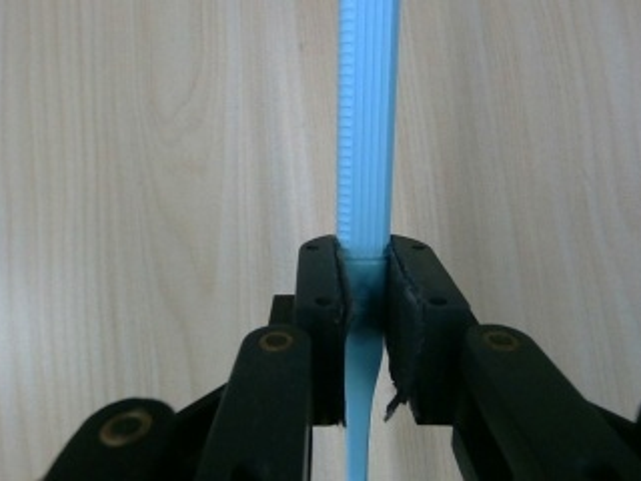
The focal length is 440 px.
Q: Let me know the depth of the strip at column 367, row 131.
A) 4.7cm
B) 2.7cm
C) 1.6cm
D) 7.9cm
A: D
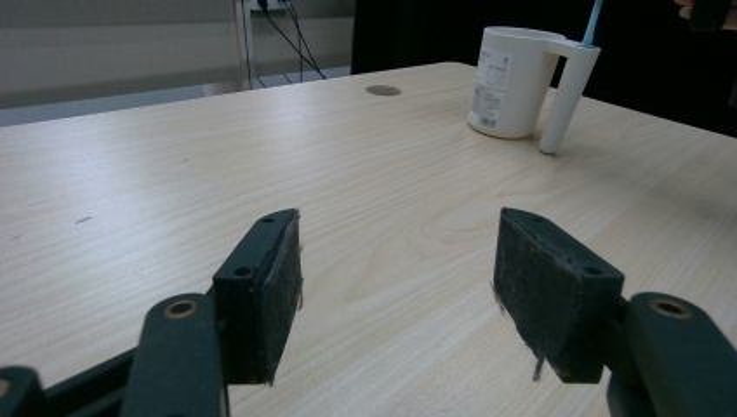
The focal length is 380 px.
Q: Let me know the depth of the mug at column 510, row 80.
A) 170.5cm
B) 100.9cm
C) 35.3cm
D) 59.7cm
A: C
